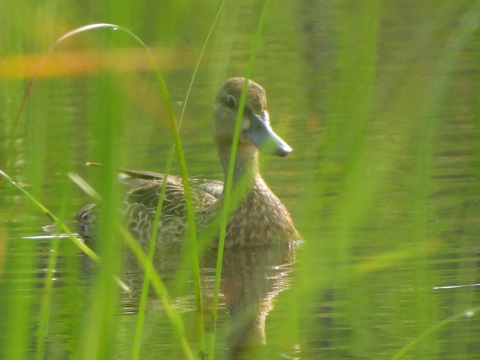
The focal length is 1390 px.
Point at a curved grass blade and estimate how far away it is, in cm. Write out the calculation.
Position in the image: (177, 145)
Edges: (86, 25), (204, 352)
Size in pixels = sqrt((204 - 86)**2 + (352 - 25)**2) = 348 px
Actual size ~ 36.0 cm
Distance from the camera = focal length * actual size / size in pixels = 1390 * 36.0 / 348 = 143.8 cm
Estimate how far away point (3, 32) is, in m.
1.341
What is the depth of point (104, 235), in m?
1.314
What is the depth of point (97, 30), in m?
1.257
